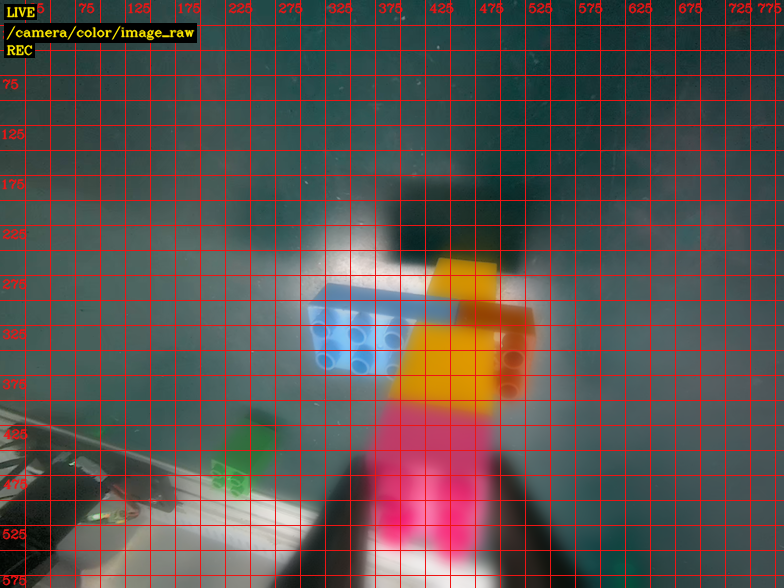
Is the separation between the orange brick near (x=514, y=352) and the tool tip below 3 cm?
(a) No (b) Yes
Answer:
(a)
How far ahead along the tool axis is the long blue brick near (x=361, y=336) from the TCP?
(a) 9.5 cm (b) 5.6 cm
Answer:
(b)
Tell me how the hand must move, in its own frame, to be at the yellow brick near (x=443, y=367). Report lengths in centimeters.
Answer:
0.8 cm to the right, 1.5 cm up, 2.8 cm forward
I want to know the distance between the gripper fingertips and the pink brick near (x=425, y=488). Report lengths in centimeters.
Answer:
0.8 cm
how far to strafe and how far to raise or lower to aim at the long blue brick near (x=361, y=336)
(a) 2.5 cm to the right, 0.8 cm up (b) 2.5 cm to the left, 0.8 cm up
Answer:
(b)
